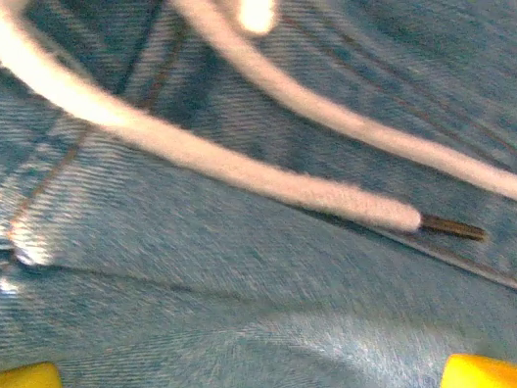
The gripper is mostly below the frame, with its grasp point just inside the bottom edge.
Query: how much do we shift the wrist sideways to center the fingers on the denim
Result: Left by 6 millimetres
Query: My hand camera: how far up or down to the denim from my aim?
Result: Up by 13 millimetres
